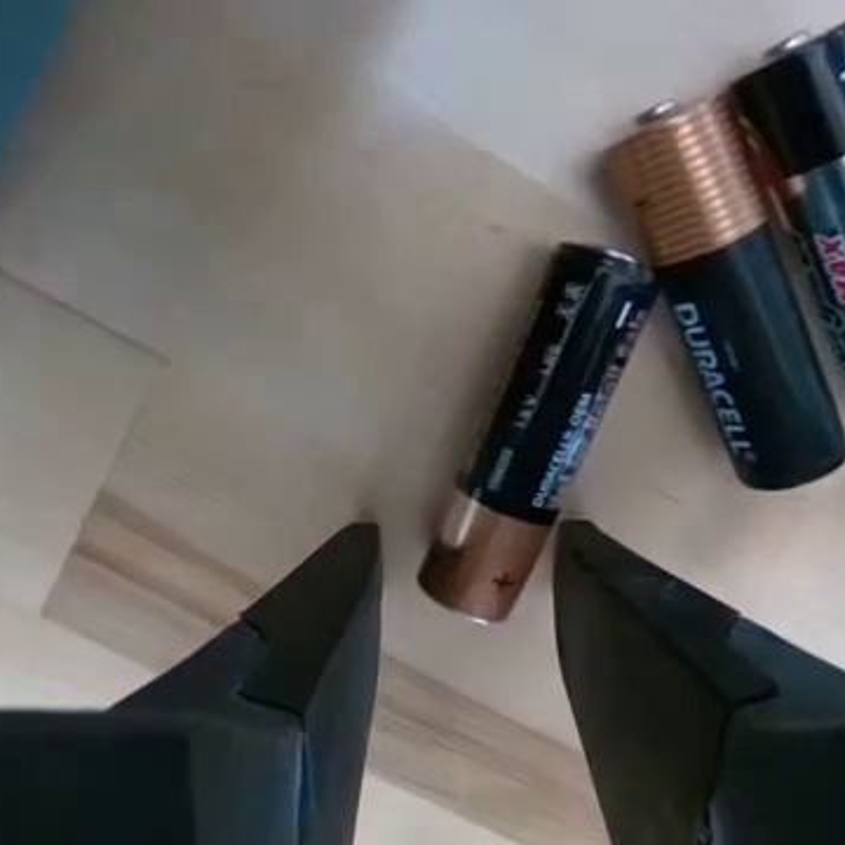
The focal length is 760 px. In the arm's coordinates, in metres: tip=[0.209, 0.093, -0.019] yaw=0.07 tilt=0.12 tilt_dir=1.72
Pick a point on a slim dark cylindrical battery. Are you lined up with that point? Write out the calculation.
Slim dark cylindrical battery: pixel (550, 428)
Spot straight below the gripper: (456, 558)
Offset right in the picture ≈ 0.010 m
Offset up in the picture ≈ 0.022 m
Picture right, in the arm's axes = (cos(yaw), sin(yaw)) = (cos(0.07), sin(0.07)) = (0.998, 0.070)
Picture up, in the arm's axes = (-sin(yaw), cos(yaw)) = (-0.070, 0.998)
Move = offset right × picture right + offset up × picture up = 0.010 × (0.998, 0.070) + 0.022 × (-0.070, 0.998) = (0.008, 0.023) m
Target = tip + move = (0.209, 0.093) + (0.008, 0.023) = (0.217, 0.116) m
Distance to move = √(0.008² + 0.023²) = 0.024 m
Lined up (within 0.02 m)? 0.024 ≥ 0.02, so no
